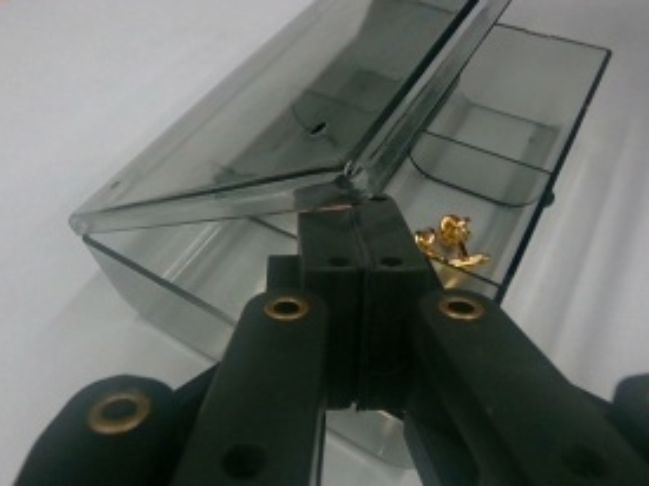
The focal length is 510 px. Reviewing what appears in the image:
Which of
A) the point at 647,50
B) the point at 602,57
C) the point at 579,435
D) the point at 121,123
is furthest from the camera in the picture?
the point at 647,50

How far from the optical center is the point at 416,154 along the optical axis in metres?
0.228

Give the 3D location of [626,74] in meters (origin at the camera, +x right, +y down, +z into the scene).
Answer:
(0.163, -0.091, 0.279)

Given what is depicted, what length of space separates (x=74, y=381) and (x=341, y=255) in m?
0.139

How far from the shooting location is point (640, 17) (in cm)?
31.3

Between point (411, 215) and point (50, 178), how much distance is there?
17.3 cm

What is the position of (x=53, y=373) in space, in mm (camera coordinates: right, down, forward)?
(-98, 47, 180)

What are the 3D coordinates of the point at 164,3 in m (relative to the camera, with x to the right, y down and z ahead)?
(-0.113, -0.168, 0.350)

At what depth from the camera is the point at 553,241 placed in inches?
8.30

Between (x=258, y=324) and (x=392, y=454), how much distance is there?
0.106 metres

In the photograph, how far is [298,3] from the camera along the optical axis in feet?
1.126

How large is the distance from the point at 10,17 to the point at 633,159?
39.4cm

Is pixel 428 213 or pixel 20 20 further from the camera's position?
pixel 20 20

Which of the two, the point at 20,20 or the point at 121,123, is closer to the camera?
the point at 121,123

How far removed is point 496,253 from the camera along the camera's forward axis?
0.206 m

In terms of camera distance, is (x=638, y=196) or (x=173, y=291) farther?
(x=638, y=196)

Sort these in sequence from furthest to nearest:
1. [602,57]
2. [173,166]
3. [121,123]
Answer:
[121,123] > [602,57] > [173,166]

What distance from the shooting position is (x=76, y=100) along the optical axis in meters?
0.282

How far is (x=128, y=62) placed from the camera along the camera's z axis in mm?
304

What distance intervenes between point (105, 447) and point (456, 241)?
0.164 m

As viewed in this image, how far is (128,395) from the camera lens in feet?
0.200

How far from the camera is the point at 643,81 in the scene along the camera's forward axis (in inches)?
10.82

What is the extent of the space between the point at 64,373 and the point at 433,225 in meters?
0.153
